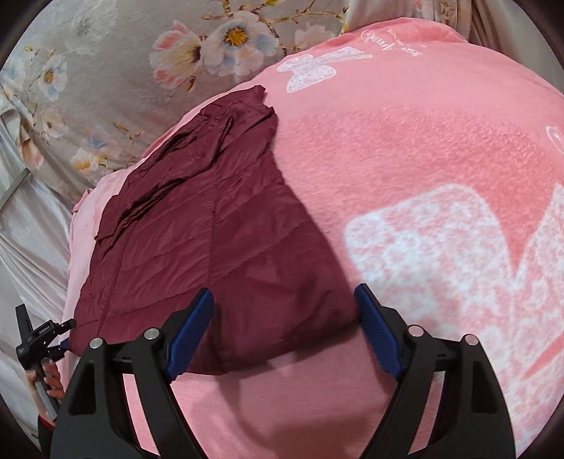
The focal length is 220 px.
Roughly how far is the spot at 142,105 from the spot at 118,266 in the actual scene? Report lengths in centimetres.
roughly 55.3 cm
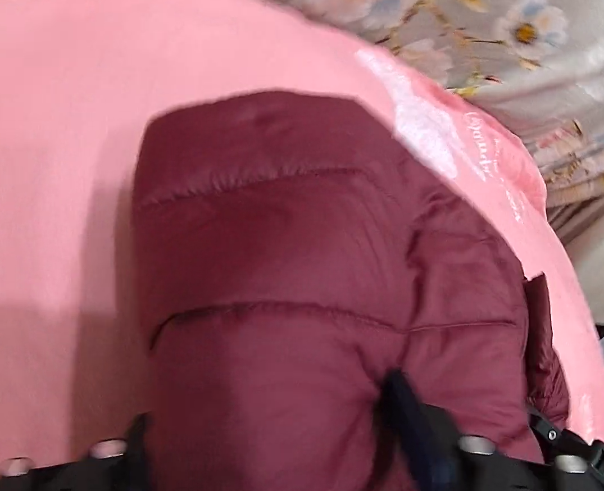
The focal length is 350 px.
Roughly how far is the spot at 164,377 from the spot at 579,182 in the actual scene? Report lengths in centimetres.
roughly 99.7 cm
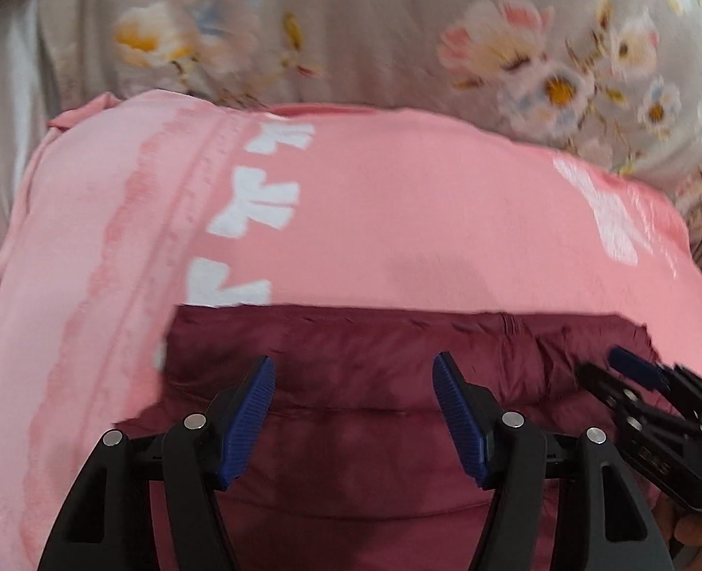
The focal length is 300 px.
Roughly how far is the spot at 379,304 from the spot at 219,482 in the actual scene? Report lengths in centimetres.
roughly 22.1 cm
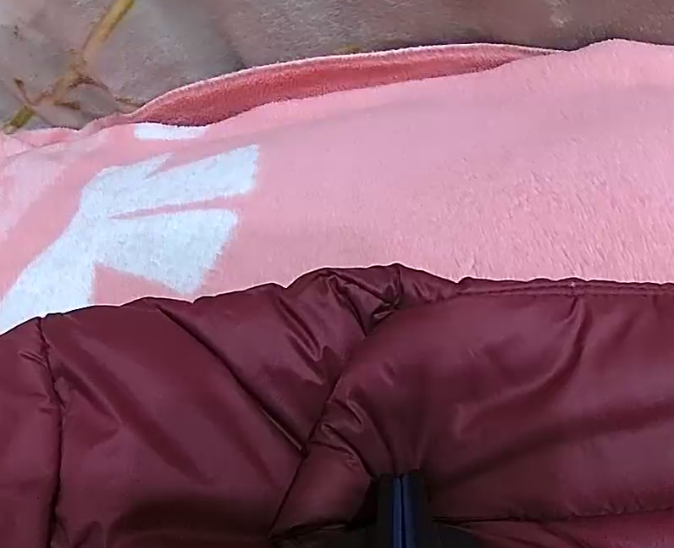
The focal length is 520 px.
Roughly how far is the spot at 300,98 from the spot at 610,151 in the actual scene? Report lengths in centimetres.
roughly 14.6 cm
